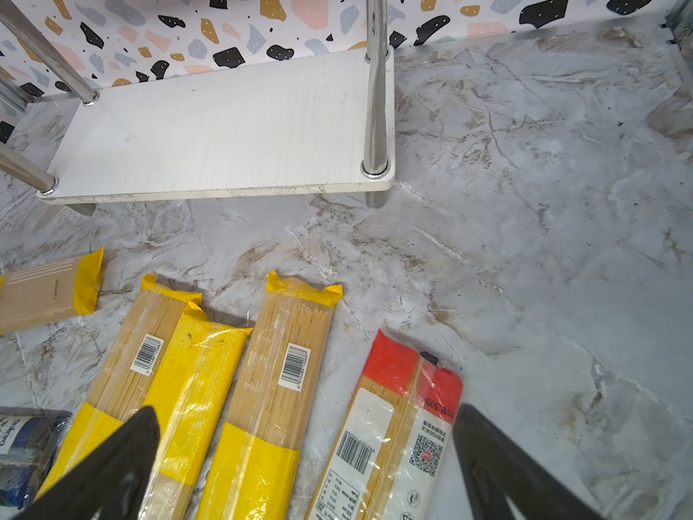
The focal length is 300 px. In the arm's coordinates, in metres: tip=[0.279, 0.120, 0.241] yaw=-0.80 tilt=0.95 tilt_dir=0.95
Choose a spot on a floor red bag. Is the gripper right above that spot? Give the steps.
Floor red bag: at (390, 430)
Where the gripper would land: (359, 411)
Error right in the image ~ 0.026 m
Error up in the image ~ -0.014 m
Image right, in the arm's axes = (cos(yaw), sin(yaw)) = (cos(-0.80), sin(-0.80)) = (0.697, -0.717)
Image up, in the arm's axes = (-sin(yaw), cos(yaw)) = (0.717, 0.697)
Move = error right * image right + error up * image up = 0.026 * (0.697, -0.717) + (-0.014) * (0.717, 0.697) = (0.008, -0.028) m
Target = tip + move = (0.279, 0.120) + (0.008, -0.028) = (0.287, 0.092) m
Length of the move = sqrt(0.008**2 + (-0.028)**2) = 0.029 m
Lined up (within 0.02 m)? 0.029 >= 0.02, so no
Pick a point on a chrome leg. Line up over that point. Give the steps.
Chrome leg: at (376, 101)
Where the gripper would land: (359, 411)
Error right in the image ~ 0.042 m
Error up in the image ~ 0.204 m
Image right, in the arm's axes = (cos(yaw), sin(yaw)) = (cos(-0.80), sin(-0.80)) = (0.697, -0.717)
Image up, in the arm's axes = (-sin(yaw), cos(yaw)) = (0.717, 0.697)
Move = error right * image right + error up * image up = 0.042 * (0.697, -0.717) + 0.204 * (0.717, 0.697) = (0.176, 0.112) m
Target = tip + move = (0.279, 0.120) + (0.176, 0.112) = (0.455, 0.232) m
Length of the move = sqrt(0.176**2 + 0.112**2) = 0.209 m
Lined up to begin with (within 0.02 m)? 0.209 >= 0.02, so no
